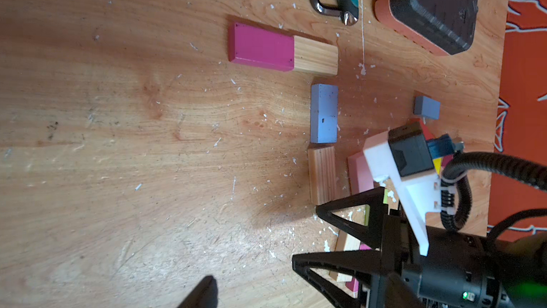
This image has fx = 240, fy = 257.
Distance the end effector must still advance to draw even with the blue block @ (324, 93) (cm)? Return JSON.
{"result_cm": 19.7}
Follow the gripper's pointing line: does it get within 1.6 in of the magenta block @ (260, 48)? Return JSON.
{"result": false}
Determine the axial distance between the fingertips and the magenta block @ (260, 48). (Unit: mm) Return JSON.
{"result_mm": 165}
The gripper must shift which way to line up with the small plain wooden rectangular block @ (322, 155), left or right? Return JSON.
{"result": "right"}
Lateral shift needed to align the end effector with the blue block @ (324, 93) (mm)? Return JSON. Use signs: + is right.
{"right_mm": 26}
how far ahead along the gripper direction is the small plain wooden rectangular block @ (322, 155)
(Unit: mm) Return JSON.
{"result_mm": 176}
